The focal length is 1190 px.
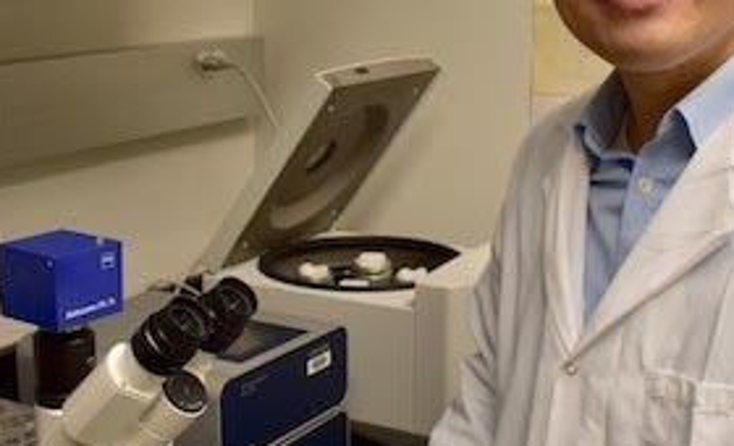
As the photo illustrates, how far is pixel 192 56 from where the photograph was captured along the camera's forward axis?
6.39 ft

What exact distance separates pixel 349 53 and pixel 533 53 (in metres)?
0.35

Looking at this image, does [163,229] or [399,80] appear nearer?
[399,80]

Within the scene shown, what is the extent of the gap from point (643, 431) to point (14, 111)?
0.96m

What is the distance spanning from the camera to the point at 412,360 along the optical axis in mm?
1525

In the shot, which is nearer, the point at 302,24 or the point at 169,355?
the point at 169,355

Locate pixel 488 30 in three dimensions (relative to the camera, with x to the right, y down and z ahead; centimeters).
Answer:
(20, -32, 197)

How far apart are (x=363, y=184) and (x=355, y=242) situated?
0.78ft

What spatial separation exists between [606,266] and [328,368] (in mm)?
416

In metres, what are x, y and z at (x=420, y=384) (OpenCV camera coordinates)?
(0.07, 0.21, 1.52)

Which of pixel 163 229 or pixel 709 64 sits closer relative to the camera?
pixel 709 64

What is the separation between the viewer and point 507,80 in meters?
1.97

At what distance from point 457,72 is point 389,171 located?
220 mm

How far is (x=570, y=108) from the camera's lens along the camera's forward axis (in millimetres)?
1289

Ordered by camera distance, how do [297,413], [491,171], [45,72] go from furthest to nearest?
[491,171]
[45,72]
[297,413]

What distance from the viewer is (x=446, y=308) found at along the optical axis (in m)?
1.50

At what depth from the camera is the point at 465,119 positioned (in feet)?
6.62

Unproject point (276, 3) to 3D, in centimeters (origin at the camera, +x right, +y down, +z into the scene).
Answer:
(-16, -40, 215)

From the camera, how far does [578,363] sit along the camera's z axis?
110 centimetres

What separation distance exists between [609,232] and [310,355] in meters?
0.41

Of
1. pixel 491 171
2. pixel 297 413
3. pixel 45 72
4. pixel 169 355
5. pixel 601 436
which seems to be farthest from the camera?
pixel 491 171

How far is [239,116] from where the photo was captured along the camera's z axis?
210 centimetres

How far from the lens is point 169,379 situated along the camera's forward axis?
3.04 feet
